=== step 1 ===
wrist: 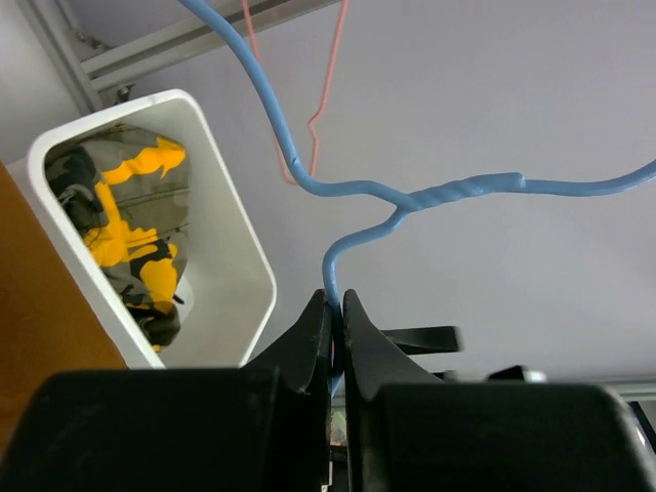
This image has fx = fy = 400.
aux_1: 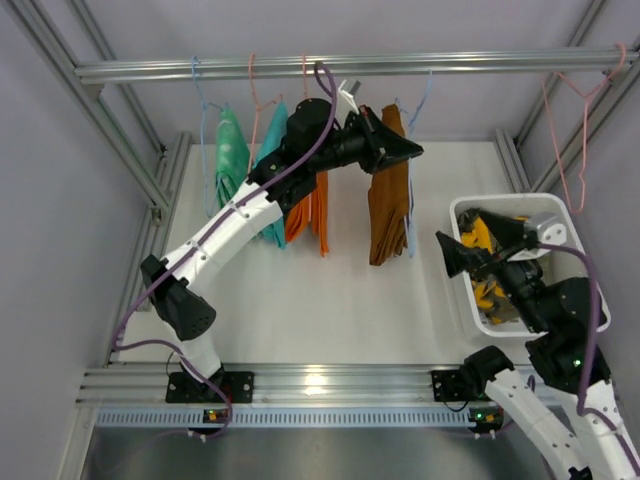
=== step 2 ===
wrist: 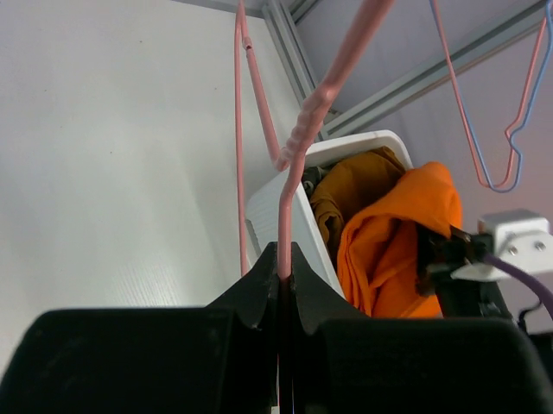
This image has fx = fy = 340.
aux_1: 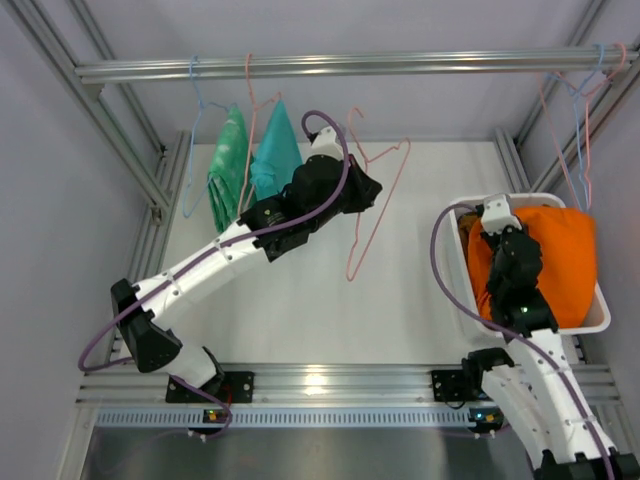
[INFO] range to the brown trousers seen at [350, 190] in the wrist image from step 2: 48.5 centimetres.
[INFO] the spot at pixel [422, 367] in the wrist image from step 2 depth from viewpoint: 3.0 centimetres.
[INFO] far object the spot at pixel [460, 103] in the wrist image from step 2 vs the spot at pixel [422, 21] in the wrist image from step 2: The spot at pixel [422, 21] in the wrist image from step 2.
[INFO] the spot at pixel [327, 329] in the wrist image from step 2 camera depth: 3.3 centimetres.
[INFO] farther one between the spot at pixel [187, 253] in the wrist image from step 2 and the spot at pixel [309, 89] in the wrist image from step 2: The spot at pixel [309, 89] in the wrist image from step 2.
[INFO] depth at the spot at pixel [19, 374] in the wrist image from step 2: 3.1 centimetres.
